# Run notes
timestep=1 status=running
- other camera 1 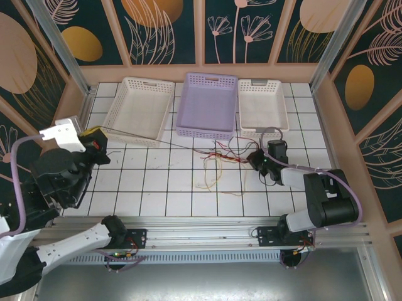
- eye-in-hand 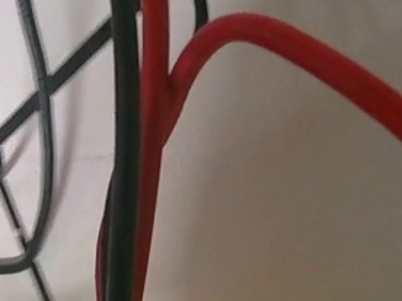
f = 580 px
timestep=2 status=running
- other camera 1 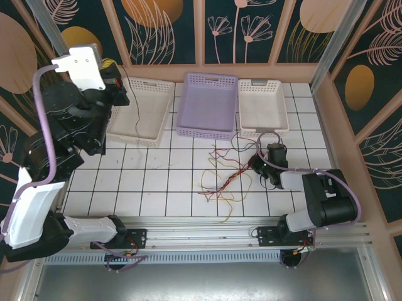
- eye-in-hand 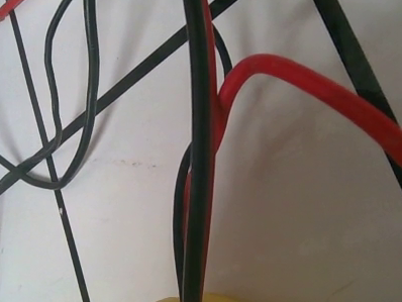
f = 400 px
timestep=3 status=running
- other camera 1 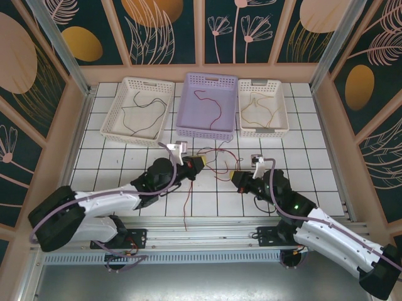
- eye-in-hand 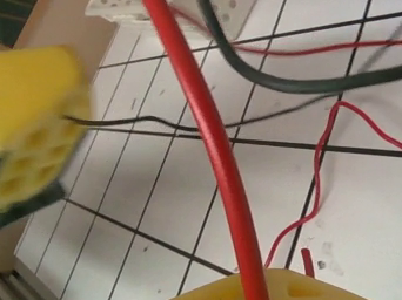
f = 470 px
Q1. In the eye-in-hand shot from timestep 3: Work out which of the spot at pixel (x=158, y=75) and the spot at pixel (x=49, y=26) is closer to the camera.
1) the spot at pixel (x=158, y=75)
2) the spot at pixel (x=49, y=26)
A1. 1) the spot at pixel (x=158, y=75)

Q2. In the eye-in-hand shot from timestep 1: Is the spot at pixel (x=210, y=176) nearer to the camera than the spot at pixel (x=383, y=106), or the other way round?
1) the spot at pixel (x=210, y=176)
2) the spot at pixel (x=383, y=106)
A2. 2) the spot at pixel (x=383, y=106)

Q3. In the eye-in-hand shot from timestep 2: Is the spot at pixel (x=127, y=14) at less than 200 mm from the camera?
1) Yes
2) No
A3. 1) Yes

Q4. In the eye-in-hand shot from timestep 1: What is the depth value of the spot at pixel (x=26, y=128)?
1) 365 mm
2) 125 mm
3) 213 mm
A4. 2) 125 mm

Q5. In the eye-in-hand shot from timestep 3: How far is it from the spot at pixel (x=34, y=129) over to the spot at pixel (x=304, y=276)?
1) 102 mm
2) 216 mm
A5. 1) 102 mm

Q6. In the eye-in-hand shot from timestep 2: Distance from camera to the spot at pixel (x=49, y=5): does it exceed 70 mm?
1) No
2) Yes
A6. 2) Yes

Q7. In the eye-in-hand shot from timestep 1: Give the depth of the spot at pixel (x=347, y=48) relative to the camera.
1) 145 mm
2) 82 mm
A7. 2) 82 mm

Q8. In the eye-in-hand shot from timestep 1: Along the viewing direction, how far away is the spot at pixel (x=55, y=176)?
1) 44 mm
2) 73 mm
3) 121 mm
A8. 3) 121 mm

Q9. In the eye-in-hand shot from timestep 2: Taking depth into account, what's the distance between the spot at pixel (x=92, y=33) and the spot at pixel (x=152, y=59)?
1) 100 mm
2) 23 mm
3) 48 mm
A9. 2) 23 mm

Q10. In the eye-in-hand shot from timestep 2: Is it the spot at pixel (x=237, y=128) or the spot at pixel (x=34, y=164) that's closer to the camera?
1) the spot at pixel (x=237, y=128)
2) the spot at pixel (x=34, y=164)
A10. 1) the spot at pixel (x=237, y=128)

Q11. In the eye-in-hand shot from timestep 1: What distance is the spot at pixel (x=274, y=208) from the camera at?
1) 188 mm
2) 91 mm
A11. 2) 91 mm

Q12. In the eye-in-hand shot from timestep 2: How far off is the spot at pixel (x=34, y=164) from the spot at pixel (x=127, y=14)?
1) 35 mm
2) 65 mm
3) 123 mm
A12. 2) 65 mm

